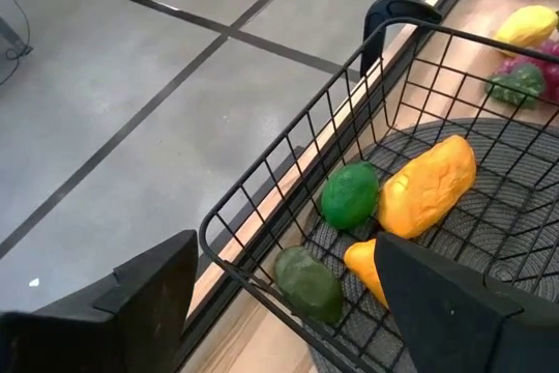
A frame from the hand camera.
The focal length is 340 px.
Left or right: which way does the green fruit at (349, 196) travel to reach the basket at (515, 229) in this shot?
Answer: right
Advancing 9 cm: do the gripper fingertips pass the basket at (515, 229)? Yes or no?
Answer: no
